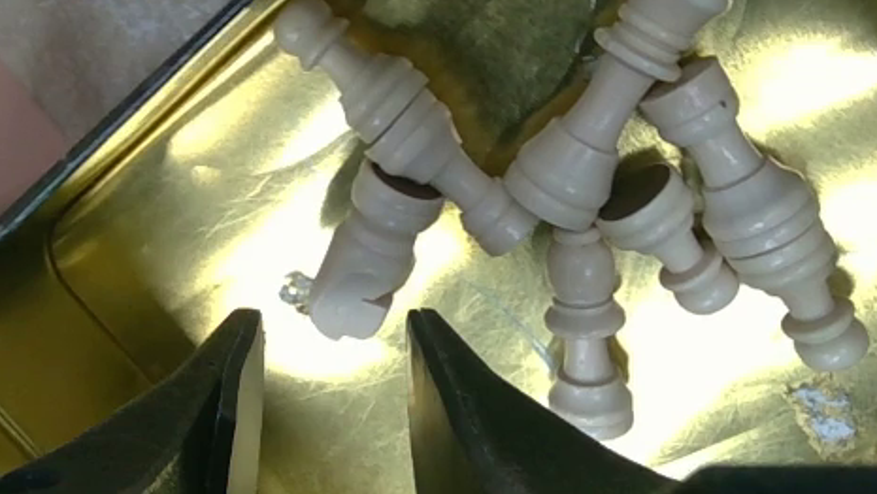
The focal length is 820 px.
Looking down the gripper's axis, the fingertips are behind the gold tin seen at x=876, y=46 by 2.4cm.
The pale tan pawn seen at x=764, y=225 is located 7.4cm from the end effector's fingertips.
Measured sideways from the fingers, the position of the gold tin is 8.7cm right.
